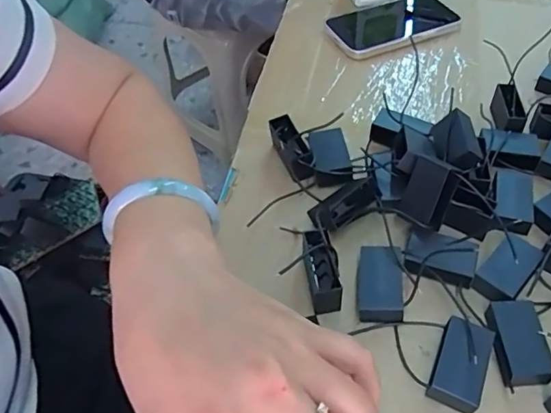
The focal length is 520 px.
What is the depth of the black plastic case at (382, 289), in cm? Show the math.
Edge pixels: (380, 246), (379, 322)
Actual size: about 5.0 cm
Size in pixels = sqrt((380 - 379)^2 + (322 - 246)^2) = 76 px
Depth = focal length * actual size / size in pixels = 520 * 5.0 / 76 = 34.2 cm
